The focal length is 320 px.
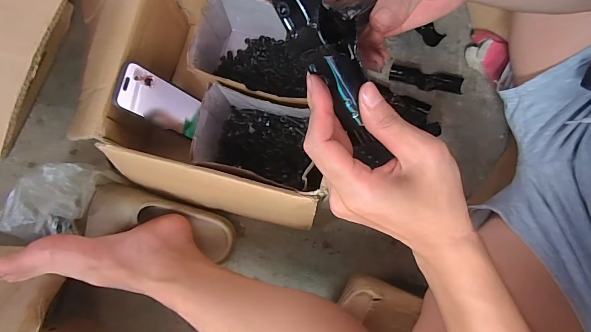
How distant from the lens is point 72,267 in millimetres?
402

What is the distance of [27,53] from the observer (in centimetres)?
42.4

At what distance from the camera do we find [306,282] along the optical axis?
52.0 centimetres

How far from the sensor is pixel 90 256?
1.326 ft

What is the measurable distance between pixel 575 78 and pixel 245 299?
0.502 meters

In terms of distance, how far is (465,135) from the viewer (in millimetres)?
568

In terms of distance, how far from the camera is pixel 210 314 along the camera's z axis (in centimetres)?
38.1

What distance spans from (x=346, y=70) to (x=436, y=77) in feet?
1.447

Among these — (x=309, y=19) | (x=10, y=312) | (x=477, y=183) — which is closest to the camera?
(x=309, y=19)

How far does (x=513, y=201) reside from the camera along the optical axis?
1.449ft

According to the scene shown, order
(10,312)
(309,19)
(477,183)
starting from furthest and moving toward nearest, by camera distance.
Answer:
1. (477,183)
2. (10,312)
3. (309,19)

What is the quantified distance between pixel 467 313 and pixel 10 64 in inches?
22.80

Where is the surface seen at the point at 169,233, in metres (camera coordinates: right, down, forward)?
(-0.179, 0.096, 0.460)

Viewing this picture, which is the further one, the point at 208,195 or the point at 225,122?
the point at 225,122

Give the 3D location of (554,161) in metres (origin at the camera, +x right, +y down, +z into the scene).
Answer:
(0.332, -0.005, 0.408)

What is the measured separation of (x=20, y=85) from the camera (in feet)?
1.386

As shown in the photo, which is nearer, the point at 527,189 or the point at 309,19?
the point at 309,19

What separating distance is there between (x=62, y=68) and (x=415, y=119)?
0.661m

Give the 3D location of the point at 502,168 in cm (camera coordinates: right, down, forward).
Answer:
(35.7, 0.4, 55.0)

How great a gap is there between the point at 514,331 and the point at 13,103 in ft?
1.915

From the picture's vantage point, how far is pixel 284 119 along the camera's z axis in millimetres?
543

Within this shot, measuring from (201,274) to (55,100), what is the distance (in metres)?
0.438
